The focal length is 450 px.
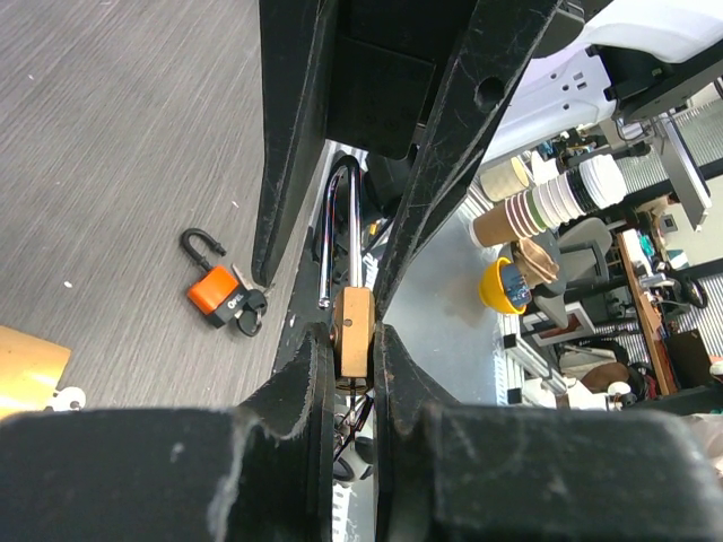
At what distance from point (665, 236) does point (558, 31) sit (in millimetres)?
4359

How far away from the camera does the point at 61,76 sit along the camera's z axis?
367 mm

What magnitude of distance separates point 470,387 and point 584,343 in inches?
124.20

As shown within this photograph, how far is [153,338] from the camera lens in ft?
1.162

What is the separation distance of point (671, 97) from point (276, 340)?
44.1 centimetres

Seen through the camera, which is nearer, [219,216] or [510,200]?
[219,216]

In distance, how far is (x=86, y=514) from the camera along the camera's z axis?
1.15 inches

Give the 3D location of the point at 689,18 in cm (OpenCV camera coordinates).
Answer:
(23.4, -18.2, 31.4)

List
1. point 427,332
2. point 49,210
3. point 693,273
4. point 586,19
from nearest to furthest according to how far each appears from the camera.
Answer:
1. point 586,19
2. point 49,210
3. point 427,332
4. point 693,273

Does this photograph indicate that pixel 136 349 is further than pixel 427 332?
No

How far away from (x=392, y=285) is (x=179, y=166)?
356 mm

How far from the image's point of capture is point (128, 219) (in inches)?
14.57

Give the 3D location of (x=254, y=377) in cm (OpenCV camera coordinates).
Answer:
(-10.1, 9.8, 41.5)

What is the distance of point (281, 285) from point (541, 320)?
2.607 metres

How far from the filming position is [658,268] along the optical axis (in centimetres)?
298.5

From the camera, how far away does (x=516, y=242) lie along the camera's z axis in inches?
35.41

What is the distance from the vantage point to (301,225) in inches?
21.07

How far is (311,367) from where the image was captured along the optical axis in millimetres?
97

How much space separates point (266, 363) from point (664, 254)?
4011mm

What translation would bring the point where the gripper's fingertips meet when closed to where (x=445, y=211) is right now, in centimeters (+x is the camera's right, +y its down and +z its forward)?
(3.7, -4.3, 3.1)

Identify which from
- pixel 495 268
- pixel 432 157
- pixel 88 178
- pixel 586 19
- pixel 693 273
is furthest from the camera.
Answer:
pixel 693 273

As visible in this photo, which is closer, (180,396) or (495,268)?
(180,396)

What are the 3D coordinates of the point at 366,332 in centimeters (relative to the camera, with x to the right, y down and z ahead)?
(0.1, 1.6, 12.4)

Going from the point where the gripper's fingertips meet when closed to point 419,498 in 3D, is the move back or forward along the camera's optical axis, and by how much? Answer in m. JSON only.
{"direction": "back", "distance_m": 0.108}

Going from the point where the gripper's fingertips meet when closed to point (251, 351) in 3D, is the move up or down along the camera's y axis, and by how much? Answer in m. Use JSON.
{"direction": "down", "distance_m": 0.056}

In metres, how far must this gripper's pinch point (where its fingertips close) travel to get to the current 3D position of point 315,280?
0.376

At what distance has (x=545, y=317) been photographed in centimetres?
272.6
